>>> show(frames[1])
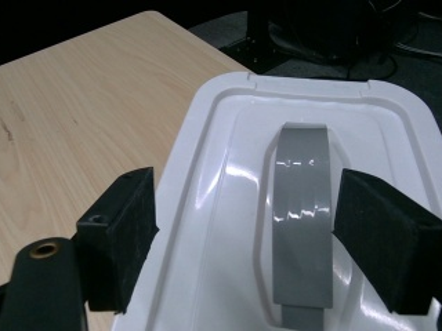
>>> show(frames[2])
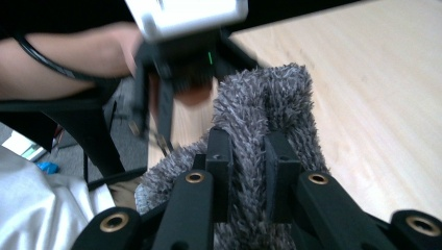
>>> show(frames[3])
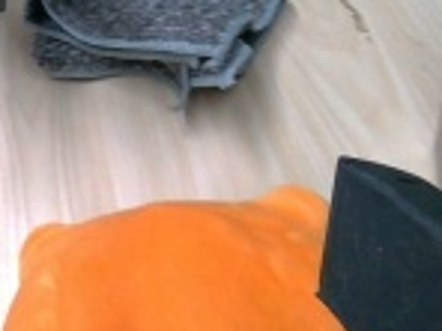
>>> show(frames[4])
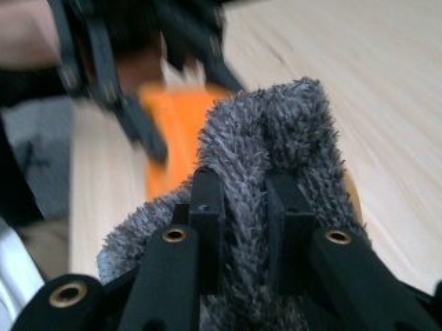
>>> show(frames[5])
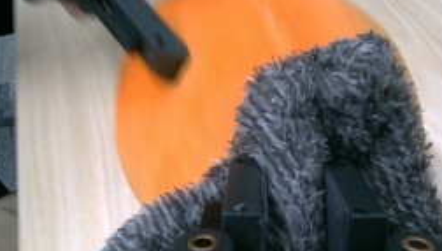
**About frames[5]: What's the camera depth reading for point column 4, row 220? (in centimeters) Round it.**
32

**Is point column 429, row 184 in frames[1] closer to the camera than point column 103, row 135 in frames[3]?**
yes

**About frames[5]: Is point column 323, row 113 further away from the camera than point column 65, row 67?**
no

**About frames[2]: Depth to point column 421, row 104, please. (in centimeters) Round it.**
30

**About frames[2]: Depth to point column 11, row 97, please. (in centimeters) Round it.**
35

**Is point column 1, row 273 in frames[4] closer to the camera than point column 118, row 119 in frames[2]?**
yes

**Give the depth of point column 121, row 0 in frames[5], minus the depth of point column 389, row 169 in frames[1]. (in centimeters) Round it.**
-6

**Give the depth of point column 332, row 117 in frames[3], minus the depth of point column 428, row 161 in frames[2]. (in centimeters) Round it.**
10

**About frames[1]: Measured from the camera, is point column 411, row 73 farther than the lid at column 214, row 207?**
yes

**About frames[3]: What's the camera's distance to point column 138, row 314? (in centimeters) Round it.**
17

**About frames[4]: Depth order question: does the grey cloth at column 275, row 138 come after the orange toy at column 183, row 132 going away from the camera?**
no

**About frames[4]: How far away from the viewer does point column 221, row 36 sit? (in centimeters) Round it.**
18

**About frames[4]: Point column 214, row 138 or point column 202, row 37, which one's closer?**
point column 214, row 138

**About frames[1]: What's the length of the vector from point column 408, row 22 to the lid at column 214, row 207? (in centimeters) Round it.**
198

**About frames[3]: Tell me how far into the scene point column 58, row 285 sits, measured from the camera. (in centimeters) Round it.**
20

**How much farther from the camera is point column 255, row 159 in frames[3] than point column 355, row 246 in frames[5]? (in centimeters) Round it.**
27

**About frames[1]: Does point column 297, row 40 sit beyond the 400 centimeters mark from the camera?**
no

